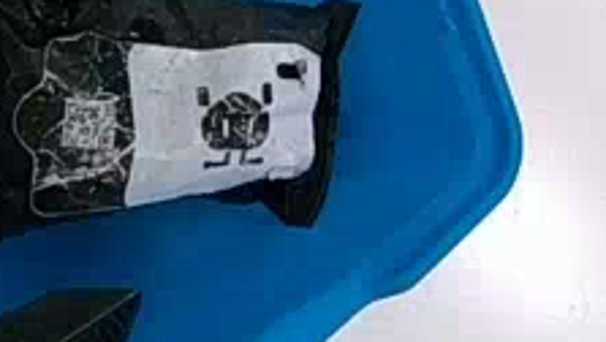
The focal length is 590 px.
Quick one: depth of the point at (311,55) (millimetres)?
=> 204 mm from the camera.
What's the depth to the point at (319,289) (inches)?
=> That's 7.5 in.
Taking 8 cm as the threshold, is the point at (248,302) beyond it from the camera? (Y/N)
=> Y
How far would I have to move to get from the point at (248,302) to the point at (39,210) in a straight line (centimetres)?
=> Roughly 6.8 cm in a straight line.
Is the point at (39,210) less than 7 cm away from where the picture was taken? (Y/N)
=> N
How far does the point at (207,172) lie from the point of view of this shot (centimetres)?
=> Roughly 18.8 cm.
